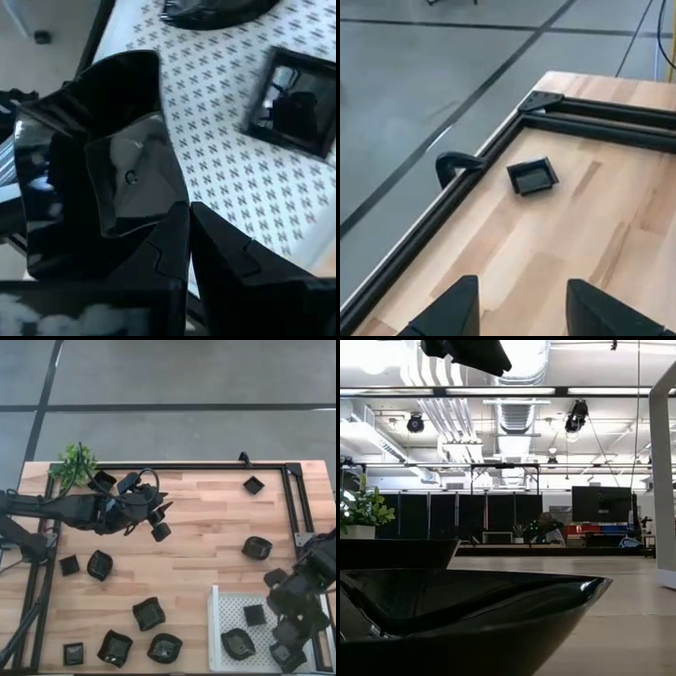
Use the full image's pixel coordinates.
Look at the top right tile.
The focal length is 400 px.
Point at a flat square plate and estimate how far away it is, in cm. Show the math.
Location: (532, 176)
Opposite edges: (511, 181), (553, 172)
Apparent size = sqrt((553 - 511)**2 + (181 - 172)**2) = 43 px
Physical size ~ 6.1 cm
Distance = focal length * physical size / apparent size = 400 * 6.1 / 43 = 56.7 cm
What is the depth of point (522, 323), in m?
0.43
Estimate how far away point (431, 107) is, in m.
2.54
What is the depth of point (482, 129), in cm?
225.7
